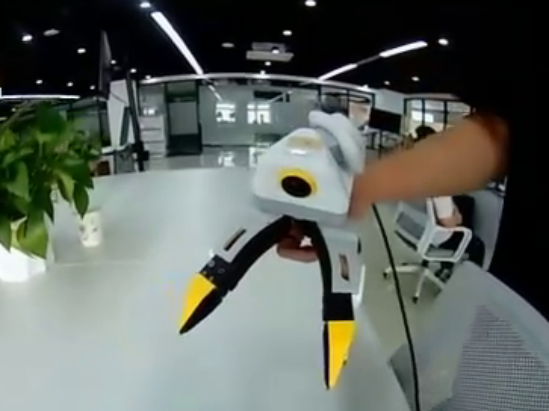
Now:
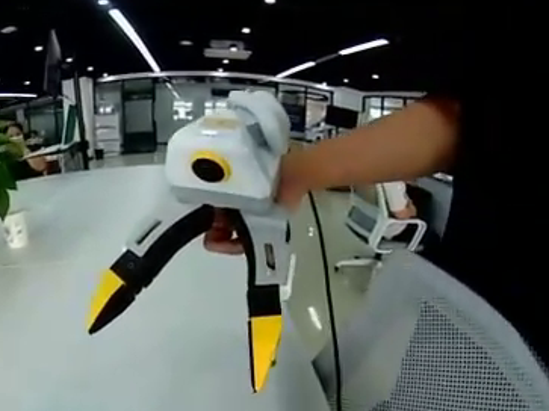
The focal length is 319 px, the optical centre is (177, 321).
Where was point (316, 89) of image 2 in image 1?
[358, 92]
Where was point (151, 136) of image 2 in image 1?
[197, 138]
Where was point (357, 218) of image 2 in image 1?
[406, 224]
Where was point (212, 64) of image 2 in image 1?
[254, 66]
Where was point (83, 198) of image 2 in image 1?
[147, 200]
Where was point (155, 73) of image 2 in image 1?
[197, 75]
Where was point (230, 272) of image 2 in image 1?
[306, 278]
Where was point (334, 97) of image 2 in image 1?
[376, 99]
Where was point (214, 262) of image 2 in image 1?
[284, 267]
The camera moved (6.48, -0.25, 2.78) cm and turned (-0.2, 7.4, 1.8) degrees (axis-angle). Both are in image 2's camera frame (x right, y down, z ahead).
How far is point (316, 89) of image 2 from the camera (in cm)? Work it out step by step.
Match in image 1: (358, 92)
Lens distortion: too large to triangulate
Estimated depth: about 441.6 cm
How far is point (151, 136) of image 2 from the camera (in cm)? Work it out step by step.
Match in image 1: (197, 138)
Lens distortion: too large to triangulate
Estimated depth: about 515.6 cm
